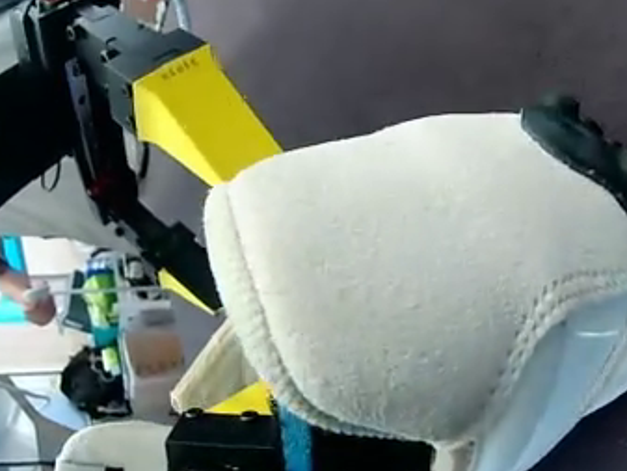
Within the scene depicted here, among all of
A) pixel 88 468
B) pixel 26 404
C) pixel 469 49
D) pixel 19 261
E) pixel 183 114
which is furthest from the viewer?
pixel 19 261

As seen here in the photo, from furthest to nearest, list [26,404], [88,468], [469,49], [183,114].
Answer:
[26,404] > [469,49] > [88,468] > [183,114]

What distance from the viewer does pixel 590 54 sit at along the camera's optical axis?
10.0 cm

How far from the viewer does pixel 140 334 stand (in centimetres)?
192.8

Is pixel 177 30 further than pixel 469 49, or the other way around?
pixel 469 49

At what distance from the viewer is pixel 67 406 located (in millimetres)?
1966

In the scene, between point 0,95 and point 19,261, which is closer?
point 0,95

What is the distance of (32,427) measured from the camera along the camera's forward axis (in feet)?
1.678

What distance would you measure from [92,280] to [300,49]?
6.786ft

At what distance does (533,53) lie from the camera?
11.9cm

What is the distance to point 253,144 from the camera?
0.098m

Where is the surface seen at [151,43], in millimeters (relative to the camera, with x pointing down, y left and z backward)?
(-52, 44, -91)

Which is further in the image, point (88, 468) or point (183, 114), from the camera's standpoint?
point (88, 468)

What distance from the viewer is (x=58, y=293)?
1.818 meters

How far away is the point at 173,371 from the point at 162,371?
0.063m

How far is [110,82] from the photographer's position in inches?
3.49

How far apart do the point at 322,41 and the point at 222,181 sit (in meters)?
0.180

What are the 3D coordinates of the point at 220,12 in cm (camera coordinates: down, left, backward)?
(-25.5, 10.4, -38.6)

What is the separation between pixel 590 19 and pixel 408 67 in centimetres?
9.3

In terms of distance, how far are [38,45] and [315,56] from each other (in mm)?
179

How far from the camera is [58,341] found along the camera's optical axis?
2189mm

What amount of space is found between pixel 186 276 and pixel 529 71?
0.167 m

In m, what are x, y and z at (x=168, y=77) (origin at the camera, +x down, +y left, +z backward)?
(-0.039, 0.036, -0.087)
